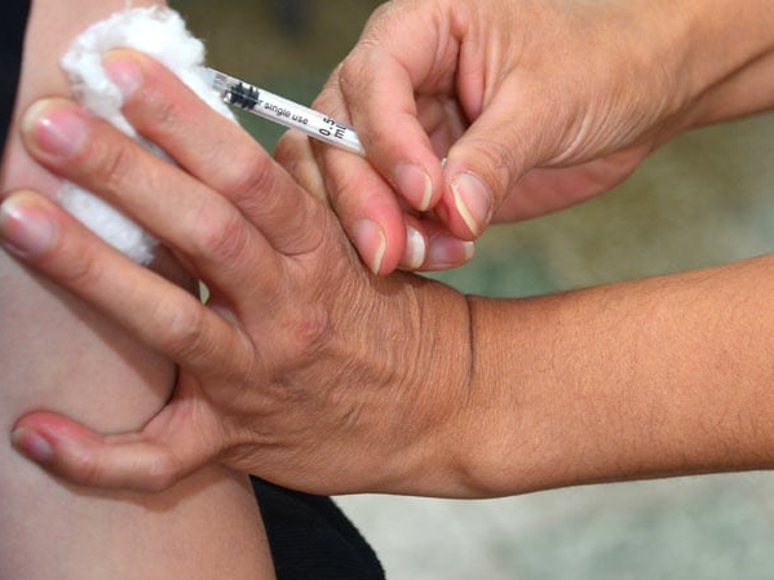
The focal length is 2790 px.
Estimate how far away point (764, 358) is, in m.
0.899
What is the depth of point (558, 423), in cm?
91.4
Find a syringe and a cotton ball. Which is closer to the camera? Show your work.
Syringe: pixel (284, 113), depth ≈ 91.0 cm
Cotton ball: pixel (107, 103), depth ≈ 81.8 cm
Comparison: 81.8 < 91.0
Closer to the camera: cotton ball
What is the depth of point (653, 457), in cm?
90.9
